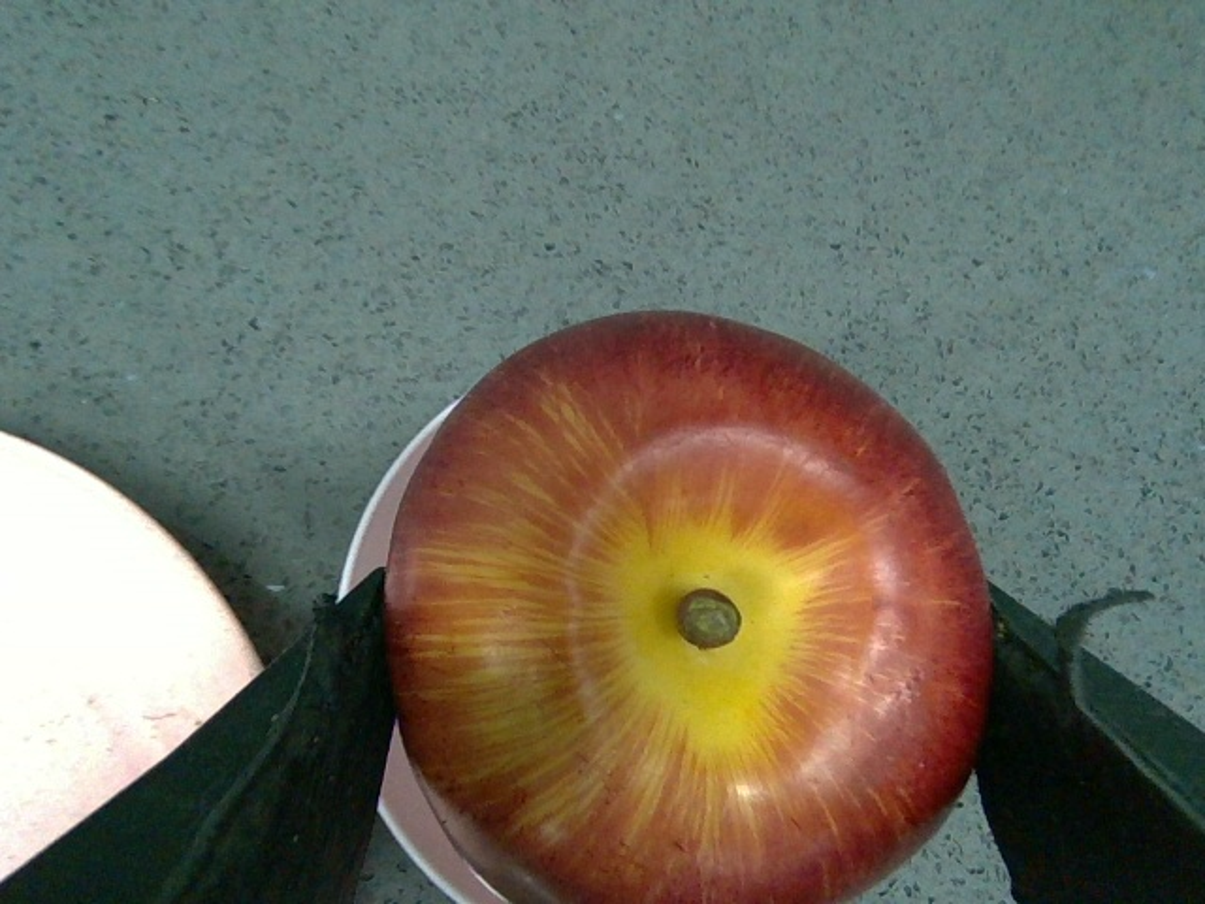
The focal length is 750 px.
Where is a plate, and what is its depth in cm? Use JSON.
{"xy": [123, 648], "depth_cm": 16.3}
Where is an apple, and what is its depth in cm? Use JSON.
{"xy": [688, 613], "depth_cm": 7.7}
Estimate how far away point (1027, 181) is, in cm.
27.0
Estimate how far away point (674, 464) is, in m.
0.079
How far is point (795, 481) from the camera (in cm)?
7.9
